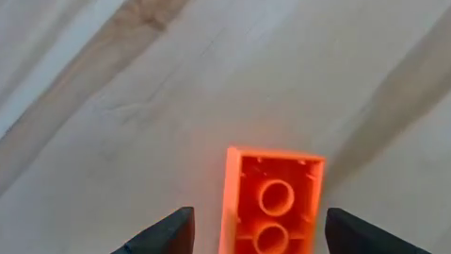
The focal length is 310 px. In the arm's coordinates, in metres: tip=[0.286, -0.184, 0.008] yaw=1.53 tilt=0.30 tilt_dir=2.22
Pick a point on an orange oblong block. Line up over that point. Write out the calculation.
Orange oblong block: pixel (269, 237)
Spot straight below the gripper: (265, 222)
Error right in the image ≈ 0.002 m
Error up in the image ≈ -0.008 m
Image right, in the arm's axes = (cos(yaw), sin(yaw)) = (cos(1.53), sin(1.53)) = (0.041, 0.999)
Image up, in the arm's axes = (-sin(yaw), cos(yaw)) = (-0.999, 0.041)
Move = error right × image right + error up × image up = 0.002 × (0.041, 0.999) + (-0.008) × (-0.999, 0.041) = (0.008, 0.002) m
Goal = tip + move = (0.286, -0.184) + (0.008, 0.002) = (0.294, -0.182) m
Distance to move = √(0.008² + 0.002²) = 0.008 m
Lined up before the move (within 0.02 m)? 0.008 < 0.02, so yes
